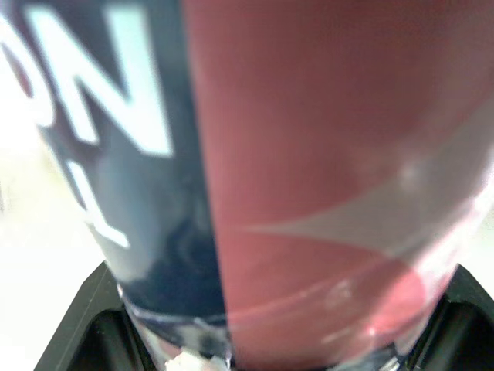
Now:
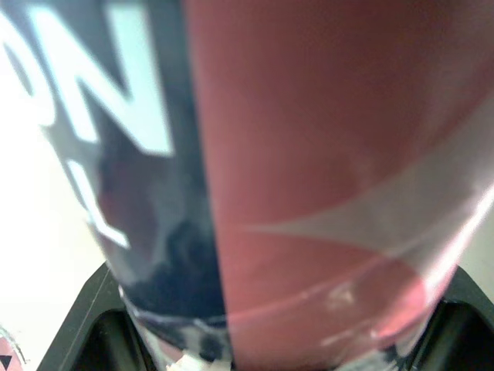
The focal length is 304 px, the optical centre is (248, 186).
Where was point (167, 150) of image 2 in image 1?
moved
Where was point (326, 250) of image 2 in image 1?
moved
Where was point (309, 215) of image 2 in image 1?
moved
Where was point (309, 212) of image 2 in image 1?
moved
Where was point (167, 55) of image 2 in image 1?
moved
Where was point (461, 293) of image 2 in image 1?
on the gripper
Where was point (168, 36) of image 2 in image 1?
moved
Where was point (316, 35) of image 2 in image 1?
moved
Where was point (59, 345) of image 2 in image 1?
on the gripper
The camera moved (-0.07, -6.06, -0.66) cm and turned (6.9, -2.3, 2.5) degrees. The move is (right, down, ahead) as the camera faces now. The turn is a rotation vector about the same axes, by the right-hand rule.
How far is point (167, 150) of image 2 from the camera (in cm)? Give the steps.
In image 1: it moved, so can't triangulate
Depth ≈ 4.3 cm
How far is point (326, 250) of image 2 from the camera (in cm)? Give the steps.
In image 1: it moved, so can't triangulate
Depth ≈ 4.8 cm
